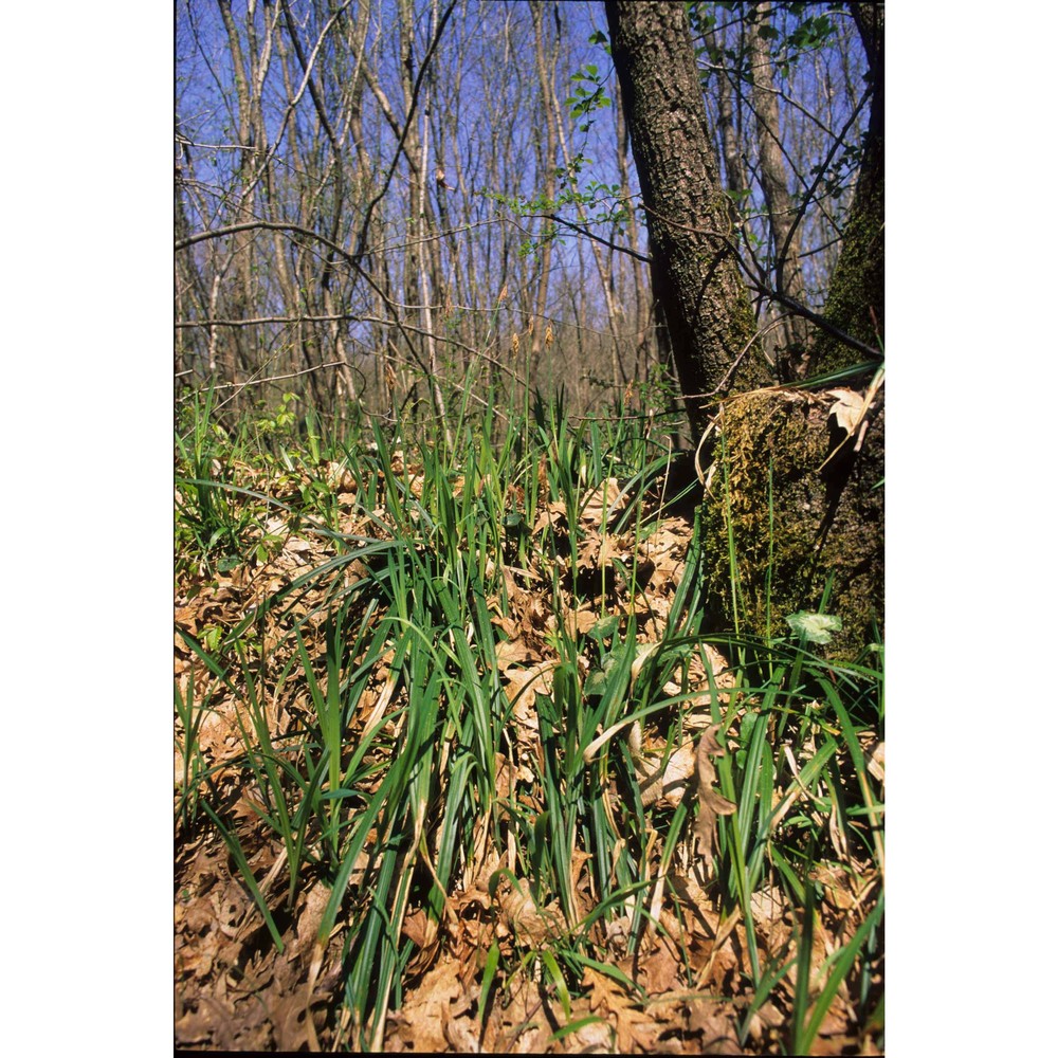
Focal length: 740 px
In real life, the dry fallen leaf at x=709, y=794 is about thirteen centimetres long.
